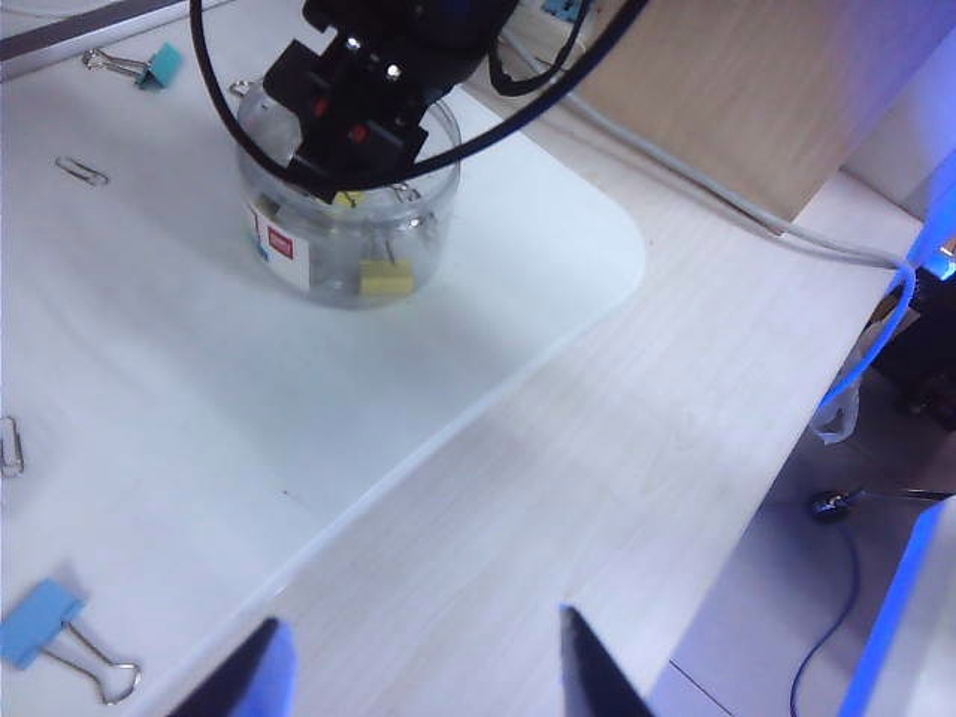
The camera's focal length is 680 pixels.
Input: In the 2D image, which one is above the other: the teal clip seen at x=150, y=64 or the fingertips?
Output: the teal clip seen at x=150, y=64
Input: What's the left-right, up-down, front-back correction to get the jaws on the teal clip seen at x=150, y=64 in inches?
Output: 7.0 inches left / 1.6 inches up / 13.2 inches forward
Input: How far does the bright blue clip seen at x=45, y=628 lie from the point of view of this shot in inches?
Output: approx. 9.0 inches
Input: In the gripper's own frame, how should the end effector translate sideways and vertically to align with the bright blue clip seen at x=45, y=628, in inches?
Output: 5.6 inches left / 4.3 inches down
